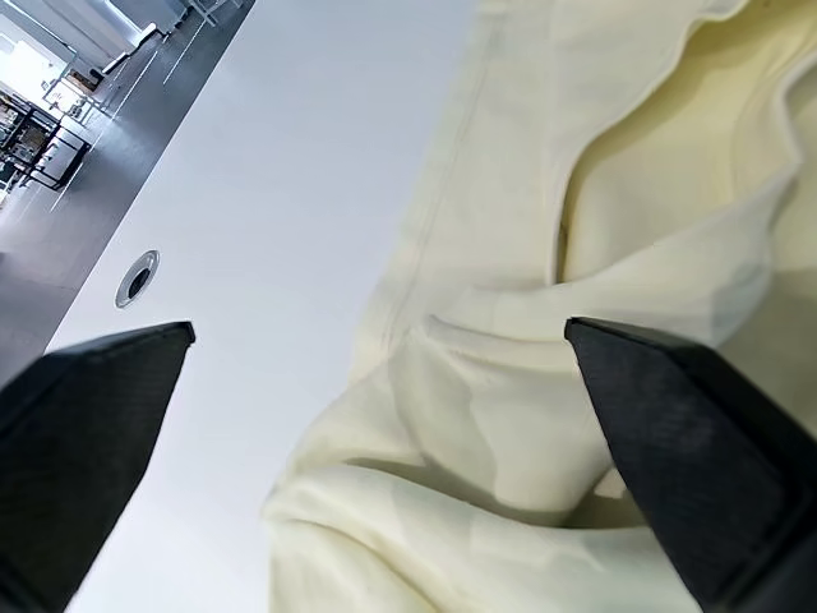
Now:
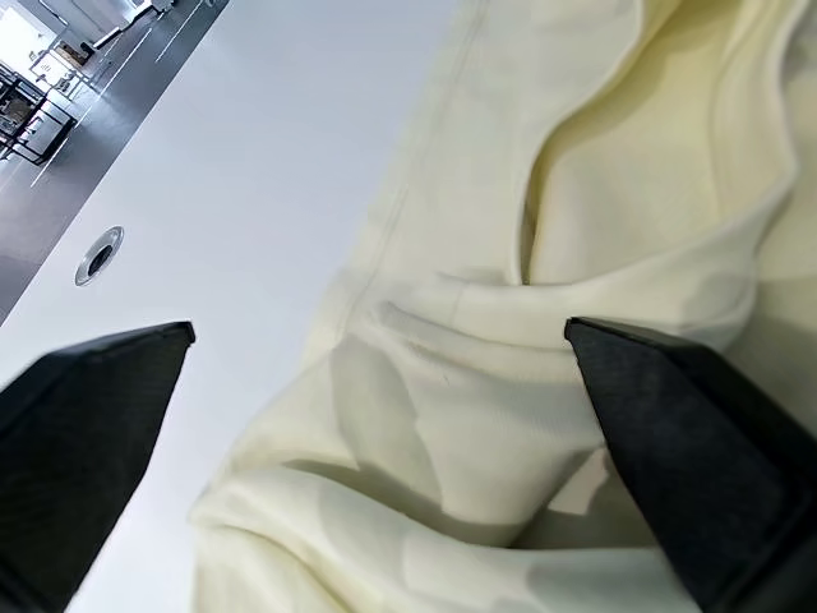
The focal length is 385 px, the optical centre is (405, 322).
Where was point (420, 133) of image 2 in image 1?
[447, 149]
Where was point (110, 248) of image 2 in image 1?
[147, 271]
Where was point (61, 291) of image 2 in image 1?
[103, 314]
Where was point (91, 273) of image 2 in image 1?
[131, 296]
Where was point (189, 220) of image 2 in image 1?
[224, 241]
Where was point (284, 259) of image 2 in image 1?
[323, 275]
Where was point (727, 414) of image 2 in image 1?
on the gripper
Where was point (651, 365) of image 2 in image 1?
on the gripper
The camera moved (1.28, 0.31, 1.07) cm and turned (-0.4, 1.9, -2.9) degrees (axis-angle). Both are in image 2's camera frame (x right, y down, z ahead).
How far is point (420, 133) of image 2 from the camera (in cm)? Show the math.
Same point in image 1: (447, 149)
Lens distortion: small
With the camera's turn undone = (447, 149) rotated by (0.4, -1.9, 2.9) degrees = (443, 148)
Shift in x = 443 - 420 = 23 px
Pixels from centre = 443 - 405 = 38 px
Depth = (focal length * move right - pixels from centre * move ahead) / shift = (385 * 1.28 - 38 * 1.07) / 23 = (492.8 - 40.66) / 23 = 452.14 / 23 = 19.7 cm
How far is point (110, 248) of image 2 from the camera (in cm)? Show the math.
Same point in image 1: (147, 271)
Lens distortion: small
With the camera's turn undone = (147, 271) rotated by (0.4, -1.9, 2.9) degrees = (131, 253)
Shift in x = 131 - 110 = 21 px
Pixels from centre = 131 - 405 = -274 px
Depth = (focal length * move right - pixels from centre * move ahead) / shift = (385 * 1.28 - (-274) * 1.07) / 21 = (492.8 - (-293.18)) / 21 = 785.98 / 21 = 37.4 cm
